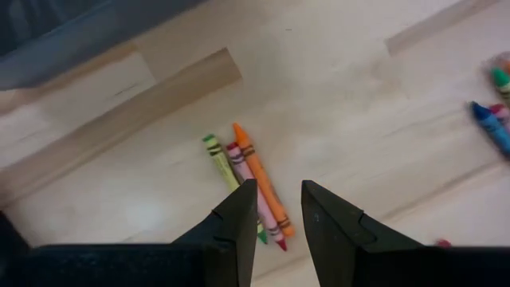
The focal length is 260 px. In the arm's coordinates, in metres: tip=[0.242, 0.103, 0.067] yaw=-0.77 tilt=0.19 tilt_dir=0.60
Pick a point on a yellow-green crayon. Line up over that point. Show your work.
Yellow-green crayon: pixel (213, 146)
Where the gripper would land: (268, 155)
Gap right in the image ≈ -0.038 m
Gap up in the image ≈ 0.008 m
Image right, in the arm's axes = (cos(yaw), sin(yaw)) = (cos(-0.77), sin(-0.77)) = (0.718, -0.696)
Image up, in the arm's axes = (-sin(yaw), cos(yaw)) = (0.696, 0.718)
Move = gap right × image right + gap up × image up = -0.038 × (0.718, -0.696) + 0.008 × (0.696, 0.718) = (-0.022, 0.032) m
Target = tip + move = (0.242, 0.103) + (-0.022, 0.032) = (0.220, 0.135) m
Distance to move = √((-0.022)² + 0.032²) = 0.039 m
Lined up before the move (within 0.02 m)? 0.039 ≥ 0.02, so no
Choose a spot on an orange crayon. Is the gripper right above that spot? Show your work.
Orange crayon: pixel (275, 204)
Where the gripper would land: (268, 155)
Gap right in the image ≈ 0.005 m
Gap up in the image ≈ -0.035 m
Image right, in the arm's axes = (cos(yaw), sin(yaw)) = (cos(-0.77), sin(-0.77)) = (0.718, -0.696)
Image up, in the arm's axes = (-sin(yaw), cos(yaw)) = (0.696, 0.718)
Move = gap right × image right + gap up × image up = 0.005 × (0.718, -0.696) + (-0.035) × (0.696, 0.718) = (-0.021, -0.029) m
Target = tip + move = (0.242, 0.103) + (-0.021, -0.029) = (0.221, 0.074) m
Distance to move = √((-0.021)² + (-0.029)²) = 0.036 m
Lined up (within 0.02 m)? 0.036 ≥ 0.02, so no
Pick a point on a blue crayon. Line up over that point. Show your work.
Blue crayon: pixel (488, 120)
Where the gripper would land: (268, 155)
Gap right in the image ≈ 0.152 m
Gap up in the image ≈ 0.024 m
Image right, in the arm's axes = (cos(yaw), sin(yaw)) = (cos(-0.77), sin(-0.77)) = (0.718, -0.696)
Image up, in the arm's axes = (-sin(yaw), cos(yaw)) = (0.696, 0.718)
Move = gap right × image right + gap up × image up = 0.152 × (0.718, -0.696) + 0.024 × (0.696, 0.718) = (0.126, -0.089) m
Target = tip + move = (0.242, 0.103) + (0.126, -0.089) = (0.368, 0.014) m
Distance to move = √(0.126² + (-0.089)²) = 0.154 m
Lined up before the move (within 0.02 m)? 0.154 ≥ 0.02, so no
